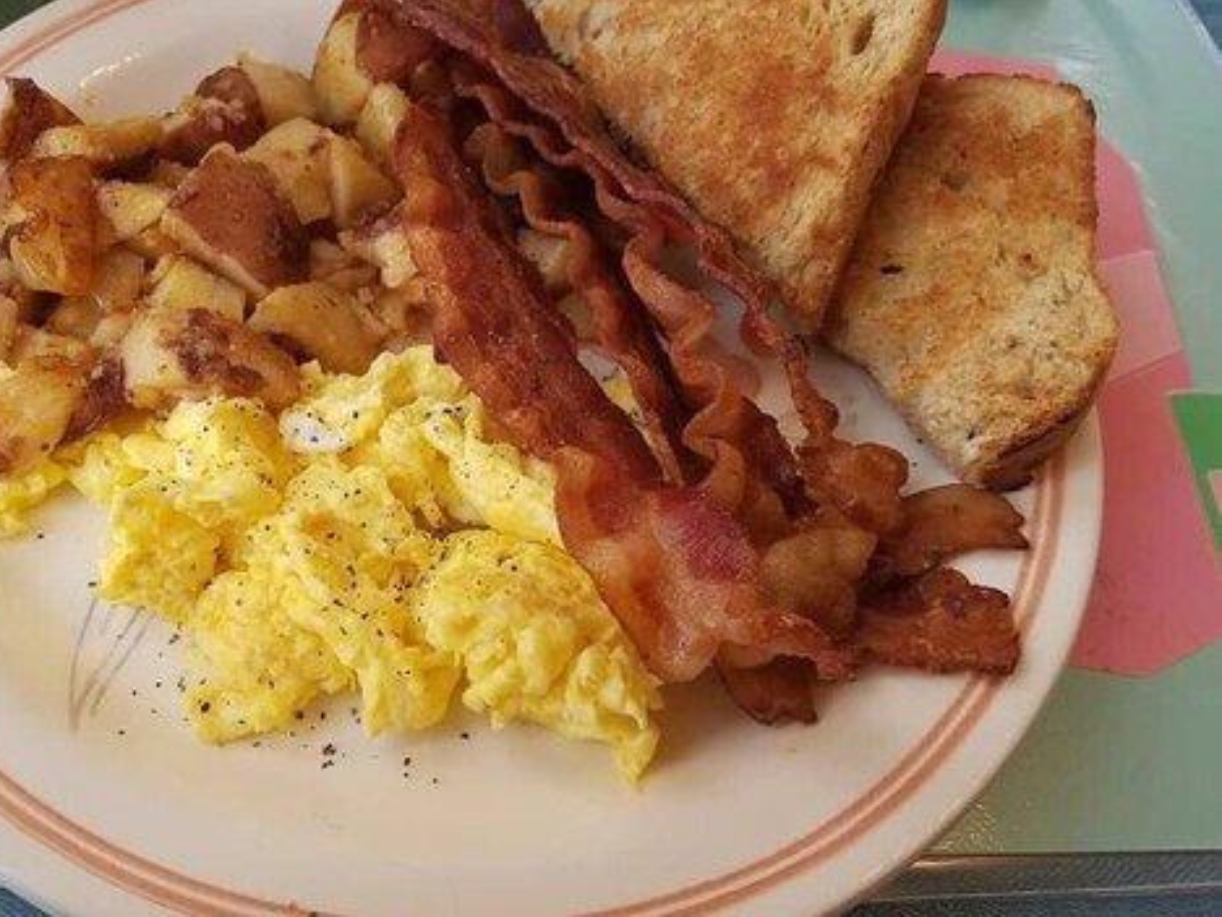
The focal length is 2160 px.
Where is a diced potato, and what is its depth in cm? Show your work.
Position in the image: (202, 359)
Edges: (121, 348), (298, 374)
Apparent span = √((298 − 121)² + (374 − 348)²) = 179 px
Actual span ≈ 3.5 cm
Depth = focal length × actual span ÷ apparent span = 2160 × 3.5 ÷ 179 = 42.2 cm
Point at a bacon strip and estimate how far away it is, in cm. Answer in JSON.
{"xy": [659, 225], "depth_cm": 44.3}
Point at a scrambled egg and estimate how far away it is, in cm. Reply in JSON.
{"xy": [356, 563], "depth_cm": 39.9}
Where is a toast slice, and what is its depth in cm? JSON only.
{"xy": [742, 48], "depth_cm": 48.0}
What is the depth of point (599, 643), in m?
0.386
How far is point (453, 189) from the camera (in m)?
0.450
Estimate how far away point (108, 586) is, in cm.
40.0
